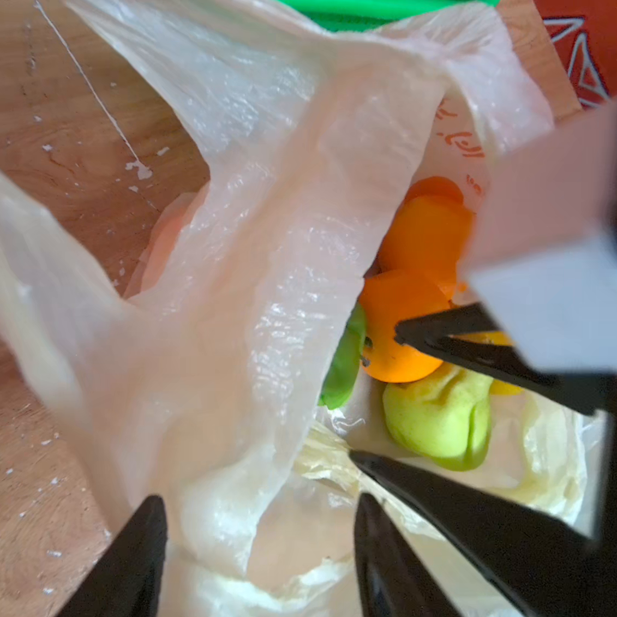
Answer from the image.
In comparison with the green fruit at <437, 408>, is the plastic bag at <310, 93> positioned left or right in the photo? left
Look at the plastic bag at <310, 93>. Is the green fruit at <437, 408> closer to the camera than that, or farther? farther
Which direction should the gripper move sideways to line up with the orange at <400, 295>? right
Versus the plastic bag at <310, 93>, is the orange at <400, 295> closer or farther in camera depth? farther
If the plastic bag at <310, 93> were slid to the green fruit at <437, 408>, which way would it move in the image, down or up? down
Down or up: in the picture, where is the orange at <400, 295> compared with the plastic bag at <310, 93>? down
